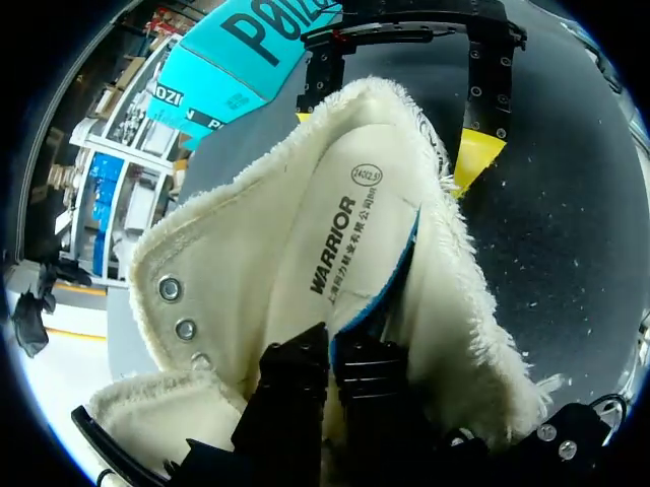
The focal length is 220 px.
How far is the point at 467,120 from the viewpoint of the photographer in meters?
0.066

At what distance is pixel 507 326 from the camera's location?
7.1 cm

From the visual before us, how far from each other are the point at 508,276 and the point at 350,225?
8.2 cm

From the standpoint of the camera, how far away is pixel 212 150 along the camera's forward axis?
0.923ft

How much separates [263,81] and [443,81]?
0.207 metres

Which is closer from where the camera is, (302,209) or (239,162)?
(302,209)

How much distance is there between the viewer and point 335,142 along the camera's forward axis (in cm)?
10.5

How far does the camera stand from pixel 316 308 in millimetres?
104

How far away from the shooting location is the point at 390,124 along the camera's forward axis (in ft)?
0.308

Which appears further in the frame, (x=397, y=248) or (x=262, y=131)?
(x=262, y=131)

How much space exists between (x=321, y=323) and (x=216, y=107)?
0.334 metres

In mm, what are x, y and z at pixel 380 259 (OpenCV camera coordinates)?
(22, 4, 93)

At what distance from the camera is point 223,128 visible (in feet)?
0.916

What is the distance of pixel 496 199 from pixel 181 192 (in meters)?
0.469

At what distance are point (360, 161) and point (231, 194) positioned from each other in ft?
0.207

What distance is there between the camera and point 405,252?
8.5 cm

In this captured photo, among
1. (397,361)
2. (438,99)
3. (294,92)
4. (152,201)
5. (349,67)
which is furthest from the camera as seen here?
(152,201)

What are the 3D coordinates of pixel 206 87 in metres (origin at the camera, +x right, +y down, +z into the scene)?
(-0.165, -0.215, 0.187)

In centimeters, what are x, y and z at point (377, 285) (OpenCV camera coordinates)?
(2.0, 1.6, 9.3)

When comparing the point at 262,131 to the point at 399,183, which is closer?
the point at 399,183

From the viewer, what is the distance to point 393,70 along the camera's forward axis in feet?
0.407

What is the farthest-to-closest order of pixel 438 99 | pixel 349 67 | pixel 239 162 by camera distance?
pixel 239 162, pixel 349 67, pixel 438 99

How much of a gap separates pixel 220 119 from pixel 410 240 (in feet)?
1.185
